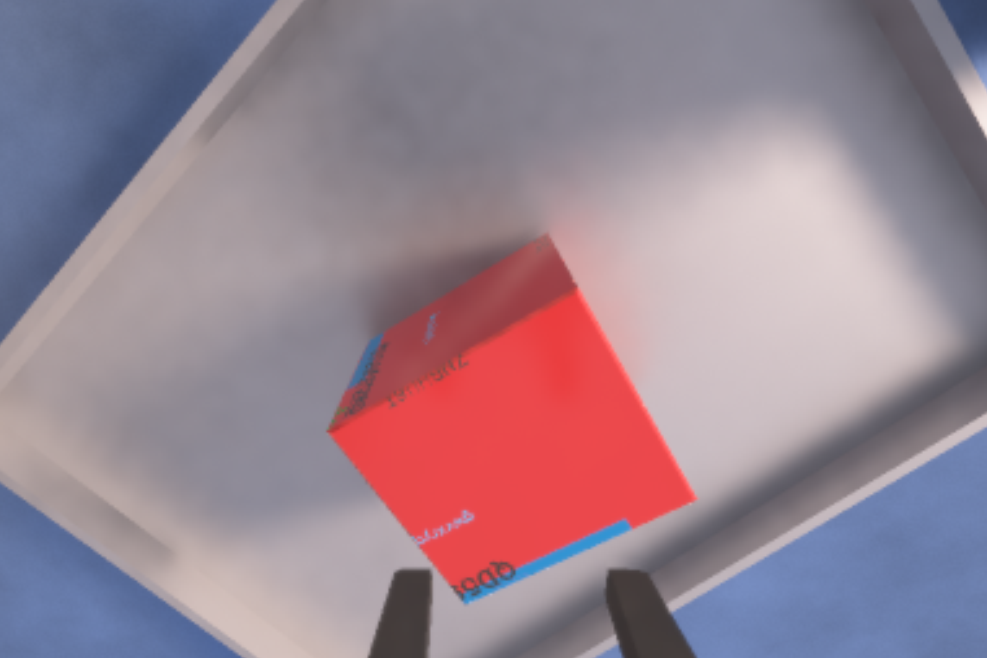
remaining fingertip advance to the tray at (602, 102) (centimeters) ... 10.1
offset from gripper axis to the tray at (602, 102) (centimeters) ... 2.8 to the right / 7.9 up
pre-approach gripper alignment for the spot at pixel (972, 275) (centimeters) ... 14.2 to the right / 3.2 up
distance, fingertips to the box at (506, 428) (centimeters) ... 4.2
